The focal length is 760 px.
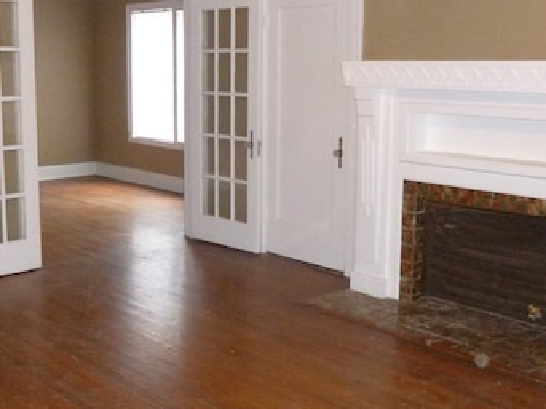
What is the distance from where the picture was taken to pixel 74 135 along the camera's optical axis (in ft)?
32.8

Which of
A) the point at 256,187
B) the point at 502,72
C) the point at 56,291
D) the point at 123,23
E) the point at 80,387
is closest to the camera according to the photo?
the point at 80,387

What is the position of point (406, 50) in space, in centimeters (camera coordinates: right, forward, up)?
(87, 507, 101)

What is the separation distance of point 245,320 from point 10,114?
2269mm

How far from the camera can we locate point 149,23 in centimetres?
921

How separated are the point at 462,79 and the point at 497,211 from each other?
2.57ft

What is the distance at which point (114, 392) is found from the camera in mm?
3500

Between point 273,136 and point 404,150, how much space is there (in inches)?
56.5

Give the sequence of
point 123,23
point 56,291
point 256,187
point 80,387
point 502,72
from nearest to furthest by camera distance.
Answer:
point 80,387 < point 502,72 < point 56,291 < point 256,187 < point 123,23

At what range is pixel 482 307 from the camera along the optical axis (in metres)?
4.69

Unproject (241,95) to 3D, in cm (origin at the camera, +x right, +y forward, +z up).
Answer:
(-25, 610, 88)

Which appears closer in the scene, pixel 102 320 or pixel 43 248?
pixel 102 320

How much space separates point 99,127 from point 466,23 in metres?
6.42

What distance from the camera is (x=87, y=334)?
4.23 meters

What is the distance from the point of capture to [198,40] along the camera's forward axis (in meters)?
6.30

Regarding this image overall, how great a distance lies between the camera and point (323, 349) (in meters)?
4.15

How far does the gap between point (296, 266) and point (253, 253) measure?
484 mm

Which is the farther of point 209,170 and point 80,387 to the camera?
point 209,170

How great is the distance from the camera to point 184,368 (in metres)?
3.80

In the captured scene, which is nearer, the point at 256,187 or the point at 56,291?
the point at 56,291

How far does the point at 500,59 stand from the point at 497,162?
0.61 m

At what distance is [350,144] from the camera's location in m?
5.45

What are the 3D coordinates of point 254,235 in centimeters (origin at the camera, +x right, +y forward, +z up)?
(-15, 617, -25)
